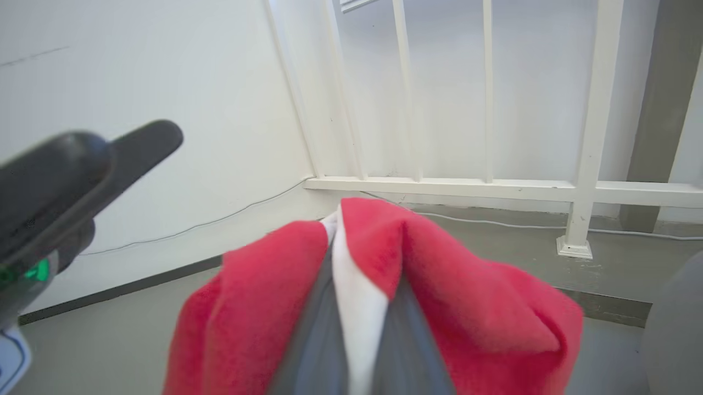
Could you estimate how far pixel (433,188) is from the camera in cm? A rough figure will do.
Approximately 78 centimeters
Give me the range from the camera to pixel (631,327). Report lengths in cm. A rough figure will do.
Approximately 53 centimeters
the depth at pixel (452,89) in cm? A rough figure will do.
Approximately 86 centimeters
